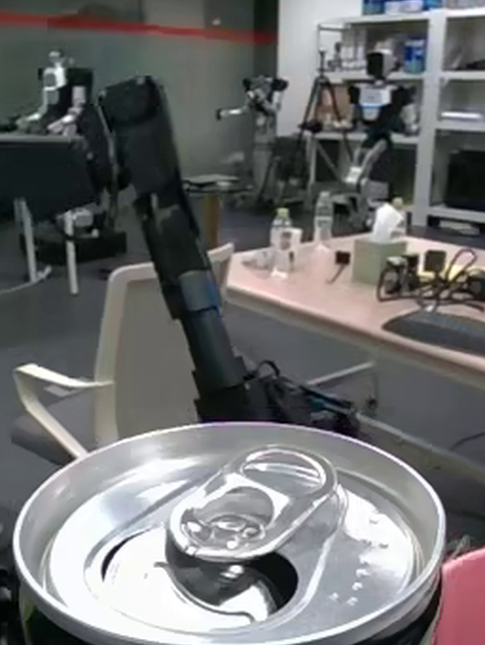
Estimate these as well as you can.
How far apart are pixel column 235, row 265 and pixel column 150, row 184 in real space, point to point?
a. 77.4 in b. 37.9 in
a
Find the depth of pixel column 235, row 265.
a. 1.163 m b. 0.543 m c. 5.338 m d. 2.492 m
d
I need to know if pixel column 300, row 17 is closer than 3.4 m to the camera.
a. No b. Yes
a
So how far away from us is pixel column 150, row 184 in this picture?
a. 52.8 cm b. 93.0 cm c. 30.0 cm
a
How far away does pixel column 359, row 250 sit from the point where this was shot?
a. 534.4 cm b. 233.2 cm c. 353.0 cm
b
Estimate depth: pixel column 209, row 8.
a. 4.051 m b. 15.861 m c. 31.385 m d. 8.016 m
d
